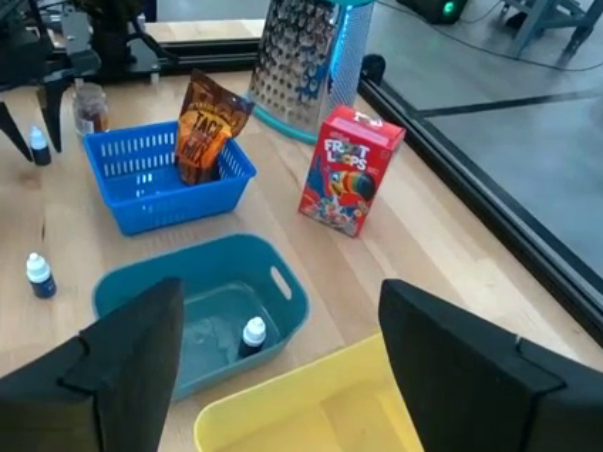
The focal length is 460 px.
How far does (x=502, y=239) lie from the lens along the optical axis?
0.558 m

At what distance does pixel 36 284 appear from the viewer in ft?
1.201

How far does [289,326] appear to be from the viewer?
15.15 inches

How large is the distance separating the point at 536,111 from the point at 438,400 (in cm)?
300.5

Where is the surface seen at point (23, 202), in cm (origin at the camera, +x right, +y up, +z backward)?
(-29.1, 2.5, -44.9)

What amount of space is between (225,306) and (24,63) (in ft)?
1.001

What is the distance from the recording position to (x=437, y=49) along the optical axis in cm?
313.5

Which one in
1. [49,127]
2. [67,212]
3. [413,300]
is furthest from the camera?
[49,127]

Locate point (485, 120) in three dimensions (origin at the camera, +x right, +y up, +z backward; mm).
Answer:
(957, 560, -2558)

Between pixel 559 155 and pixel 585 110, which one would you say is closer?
pixel 559 155

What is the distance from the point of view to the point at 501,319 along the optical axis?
477 millimetres

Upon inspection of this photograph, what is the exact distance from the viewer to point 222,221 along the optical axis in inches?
19.30

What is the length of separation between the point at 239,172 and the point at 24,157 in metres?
0.252

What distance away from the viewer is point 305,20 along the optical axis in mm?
548

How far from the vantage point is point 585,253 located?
6.354 ft

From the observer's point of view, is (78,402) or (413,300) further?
(413,300)

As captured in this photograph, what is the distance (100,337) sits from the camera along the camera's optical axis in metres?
0.070

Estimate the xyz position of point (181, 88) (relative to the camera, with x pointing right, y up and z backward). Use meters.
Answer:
(-0.178, 0.202, -0.660)

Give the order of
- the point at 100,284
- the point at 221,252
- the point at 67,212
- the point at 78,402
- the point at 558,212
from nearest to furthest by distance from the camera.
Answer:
the point at 78,402 < the point at 100,284 < the point at 221,252 < the point at 67,212 < the point at 558,212

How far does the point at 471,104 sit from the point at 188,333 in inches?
102.61

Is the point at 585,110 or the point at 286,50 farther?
the point at 585,110

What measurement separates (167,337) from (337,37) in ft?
1.705

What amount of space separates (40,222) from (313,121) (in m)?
0.354
